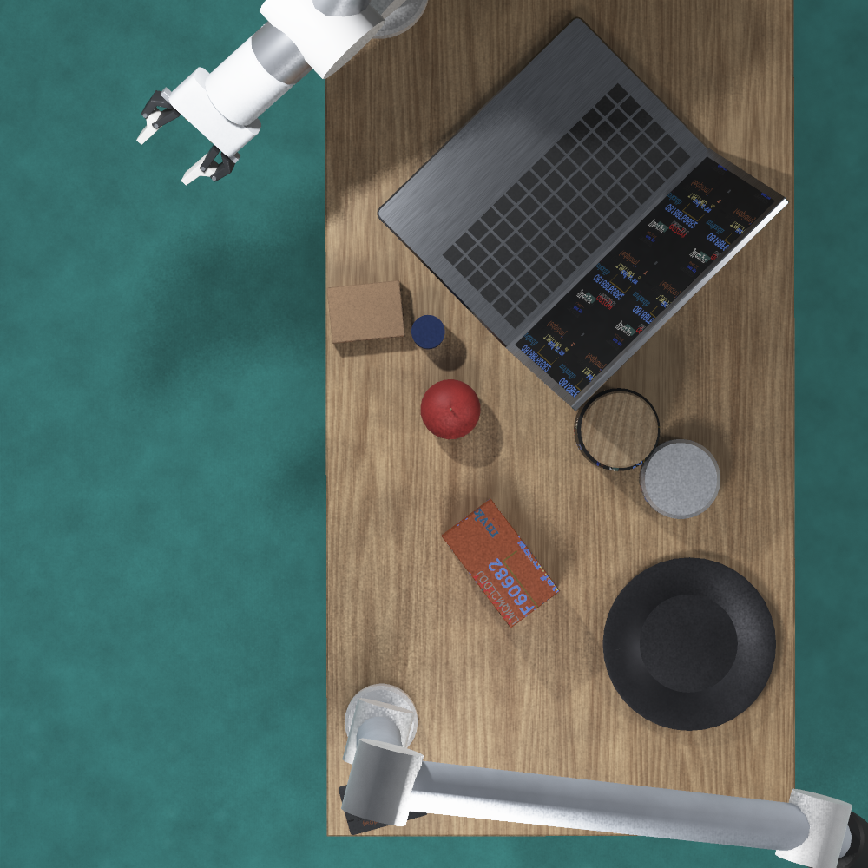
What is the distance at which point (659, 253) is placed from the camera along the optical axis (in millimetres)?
3333

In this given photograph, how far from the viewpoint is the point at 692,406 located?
3423mm

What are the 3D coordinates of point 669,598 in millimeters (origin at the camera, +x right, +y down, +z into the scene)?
(253, 176, 3419)

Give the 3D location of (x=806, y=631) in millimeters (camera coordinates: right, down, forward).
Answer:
(499, 264, 4263)

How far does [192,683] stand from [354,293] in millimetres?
1023

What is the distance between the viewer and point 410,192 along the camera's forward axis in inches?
134.29

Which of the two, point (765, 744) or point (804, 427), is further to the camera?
point (804, 427)

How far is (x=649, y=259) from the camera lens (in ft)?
10.950

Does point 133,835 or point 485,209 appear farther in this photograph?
point 133,835

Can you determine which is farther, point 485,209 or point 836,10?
point 836,10

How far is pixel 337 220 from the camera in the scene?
342.3 centimetres

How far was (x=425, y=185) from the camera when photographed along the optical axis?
134.29 inches

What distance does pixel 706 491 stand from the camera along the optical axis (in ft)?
11.116

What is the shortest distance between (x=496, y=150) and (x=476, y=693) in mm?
583

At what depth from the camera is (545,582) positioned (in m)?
3.353

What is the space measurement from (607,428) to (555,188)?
278 millimetres

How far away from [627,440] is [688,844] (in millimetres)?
1101
